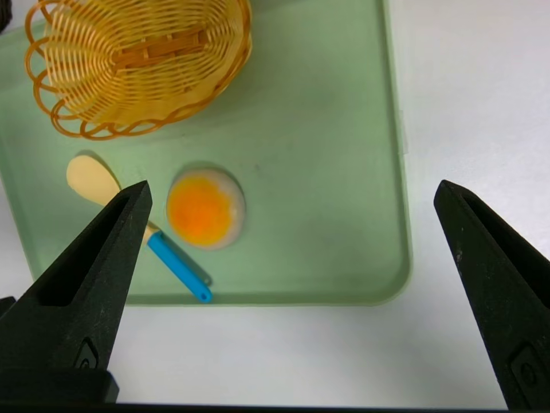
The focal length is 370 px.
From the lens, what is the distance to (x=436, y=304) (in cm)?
28.6

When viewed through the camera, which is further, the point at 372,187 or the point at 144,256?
the point at 144,256

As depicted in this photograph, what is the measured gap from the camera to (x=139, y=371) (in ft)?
1.295

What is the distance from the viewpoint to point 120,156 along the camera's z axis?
33.4 cm

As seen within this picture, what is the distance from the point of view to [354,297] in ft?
0.989

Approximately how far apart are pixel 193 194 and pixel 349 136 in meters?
0.125

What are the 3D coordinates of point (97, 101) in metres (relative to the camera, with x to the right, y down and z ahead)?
(-0.144, -0.085, 0.296)

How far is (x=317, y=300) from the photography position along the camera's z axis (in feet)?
1.021

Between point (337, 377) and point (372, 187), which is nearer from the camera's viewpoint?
point (372, 187)

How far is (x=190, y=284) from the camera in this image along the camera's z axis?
320 mm

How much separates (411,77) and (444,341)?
0.652 ft

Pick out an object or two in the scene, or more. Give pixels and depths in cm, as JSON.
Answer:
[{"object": "blue handle", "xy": [176, 264], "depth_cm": 32.2}, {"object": "small round yellow wicker basket", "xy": [137, 63], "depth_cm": 28.9}, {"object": "green tray", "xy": [336, 172], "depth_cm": 28.2}]

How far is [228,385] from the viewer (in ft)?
1.192

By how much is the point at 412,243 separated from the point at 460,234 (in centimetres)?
18.5

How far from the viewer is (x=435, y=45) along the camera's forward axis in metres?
0.247

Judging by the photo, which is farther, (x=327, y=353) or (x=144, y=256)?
(x=144, y=256)

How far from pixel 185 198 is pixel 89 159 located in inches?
4.55

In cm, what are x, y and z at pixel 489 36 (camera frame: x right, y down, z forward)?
(13.4, -10.6, 23.8)
